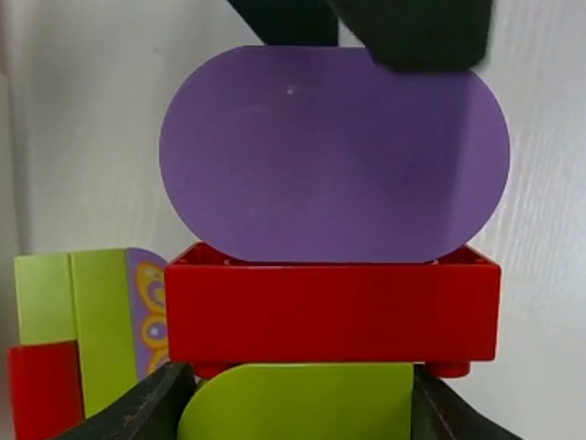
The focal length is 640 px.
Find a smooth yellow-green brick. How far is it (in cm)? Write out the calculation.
Pixel: (260, 408)
Opposite edges: (185, 410), (409, 410)
Apparent span = 409 - 185 = 224 px
Real span ~ 4.4 cm
Distance = focal length * real span / apparent span = 640 * 4.4 / 224 = 12.6 cm
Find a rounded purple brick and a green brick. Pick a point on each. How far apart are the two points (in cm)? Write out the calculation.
Rounded purple brick: at (307, 153), depth ~ 11.2 cm
Green brick: at (44, 275), depth ~ 22.3 cm
Gap in the image plane ~ 9.7 cm
Depth gap = 22.3 - 11.2 = 11.1 cm
Distance = sqrt(gap in the image plane**2 + depth gap**2) = sqrt(9.7**2 + 11.1**2) = 14.7 cm
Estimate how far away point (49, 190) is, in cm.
26.7
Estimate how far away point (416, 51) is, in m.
0.070
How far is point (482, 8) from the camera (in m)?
0.067
